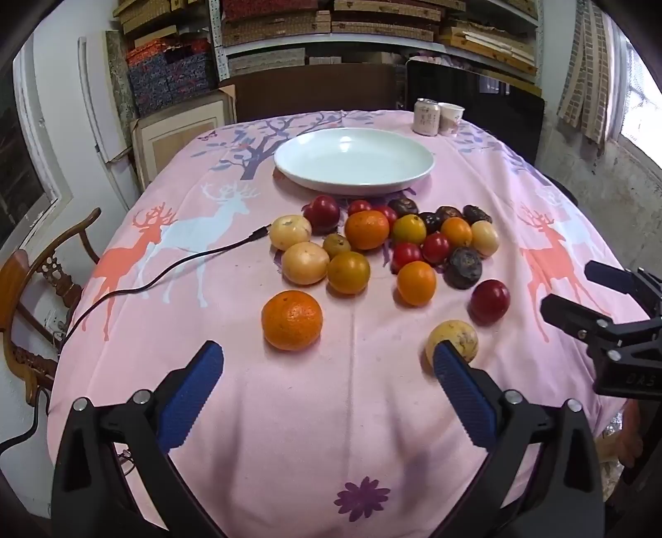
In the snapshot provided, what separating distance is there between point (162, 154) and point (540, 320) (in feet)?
5.20

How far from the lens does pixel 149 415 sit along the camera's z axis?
5.5 centimetres

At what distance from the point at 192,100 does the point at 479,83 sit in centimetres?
269.9

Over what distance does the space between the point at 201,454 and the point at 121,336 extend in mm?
155

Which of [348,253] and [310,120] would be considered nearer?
[348,253]

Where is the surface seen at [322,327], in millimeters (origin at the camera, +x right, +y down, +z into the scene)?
(-3, 45, 208)

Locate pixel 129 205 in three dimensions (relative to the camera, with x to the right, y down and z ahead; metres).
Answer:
(-1.167, -0.400, 1.130)

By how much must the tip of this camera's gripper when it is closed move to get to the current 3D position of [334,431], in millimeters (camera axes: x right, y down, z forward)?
(5, 73, 20)

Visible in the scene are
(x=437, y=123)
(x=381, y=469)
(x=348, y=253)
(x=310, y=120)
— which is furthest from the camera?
(x=310, y=120)

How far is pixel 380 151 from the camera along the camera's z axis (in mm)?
429

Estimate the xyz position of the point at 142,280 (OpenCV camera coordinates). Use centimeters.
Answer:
(-21.9, 0.9, 24.5)

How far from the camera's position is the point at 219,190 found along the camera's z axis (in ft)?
1.21

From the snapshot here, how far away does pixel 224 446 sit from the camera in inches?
5.48

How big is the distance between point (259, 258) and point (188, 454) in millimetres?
203

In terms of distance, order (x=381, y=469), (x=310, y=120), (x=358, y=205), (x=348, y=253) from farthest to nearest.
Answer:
(x=310, y=120) → (x=358, y=205) → (x=348, y=253) → (x=381, y=469)

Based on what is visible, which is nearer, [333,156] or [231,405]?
[231,405]

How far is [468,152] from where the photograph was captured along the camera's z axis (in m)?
0.46

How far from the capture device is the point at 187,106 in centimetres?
95.8

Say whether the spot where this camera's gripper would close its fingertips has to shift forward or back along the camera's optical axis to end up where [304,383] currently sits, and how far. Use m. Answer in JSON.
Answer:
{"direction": "forward", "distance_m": 0.046}

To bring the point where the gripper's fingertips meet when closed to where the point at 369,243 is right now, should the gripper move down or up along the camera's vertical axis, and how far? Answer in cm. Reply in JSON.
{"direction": "up", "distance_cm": 6.4}

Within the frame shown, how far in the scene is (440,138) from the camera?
0.52 metres

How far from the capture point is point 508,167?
39.6 centimetres

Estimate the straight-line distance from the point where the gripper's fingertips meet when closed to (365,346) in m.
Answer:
0.07

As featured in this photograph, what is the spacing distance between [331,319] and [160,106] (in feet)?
5.27

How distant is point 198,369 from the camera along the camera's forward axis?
0.270 feet

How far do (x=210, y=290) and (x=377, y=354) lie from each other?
170mm
